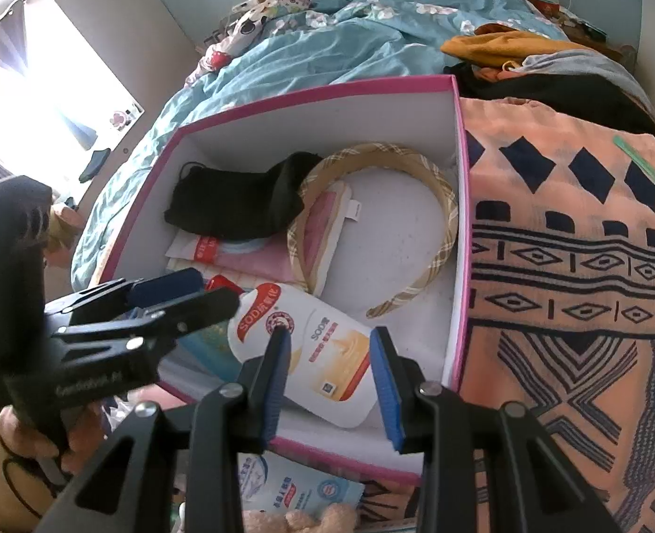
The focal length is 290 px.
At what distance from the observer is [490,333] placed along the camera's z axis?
18.7 cm

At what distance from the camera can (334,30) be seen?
25.54 inches

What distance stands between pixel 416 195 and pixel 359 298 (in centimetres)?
10.9

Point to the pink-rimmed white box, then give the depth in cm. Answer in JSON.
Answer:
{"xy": [316, 93], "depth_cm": 20.9}

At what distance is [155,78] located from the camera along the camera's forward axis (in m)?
1.74

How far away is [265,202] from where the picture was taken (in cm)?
25.5

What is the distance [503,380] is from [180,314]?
21.1 cm

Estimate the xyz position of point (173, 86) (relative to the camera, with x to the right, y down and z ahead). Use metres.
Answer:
(-1.357, -1.575, 1.908)

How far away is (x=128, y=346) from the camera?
9.1 cm

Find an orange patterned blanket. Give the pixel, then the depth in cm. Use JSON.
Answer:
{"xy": [574, 298], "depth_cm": 16.8}

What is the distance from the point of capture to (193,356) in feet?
0.78

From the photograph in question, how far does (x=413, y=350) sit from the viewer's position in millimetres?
202

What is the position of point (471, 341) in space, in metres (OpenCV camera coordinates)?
(0.107, 0.055, 0.190)

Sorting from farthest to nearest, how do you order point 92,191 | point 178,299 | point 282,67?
point 92,191 → point 282,67 → point 178,299

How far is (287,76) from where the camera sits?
0.59 m

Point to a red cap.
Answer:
(223, 283)

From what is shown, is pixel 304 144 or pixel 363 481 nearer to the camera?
pixel 363 481

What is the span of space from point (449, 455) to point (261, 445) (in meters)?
0.05

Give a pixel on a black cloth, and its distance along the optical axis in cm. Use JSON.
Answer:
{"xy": [236, 199], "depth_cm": 26.6}

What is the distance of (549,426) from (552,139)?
0.962 feet

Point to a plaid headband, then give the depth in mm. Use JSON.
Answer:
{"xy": [448, 203], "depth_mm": 213}

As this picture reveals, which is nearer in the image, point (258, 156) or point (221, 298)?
point (221, 298)
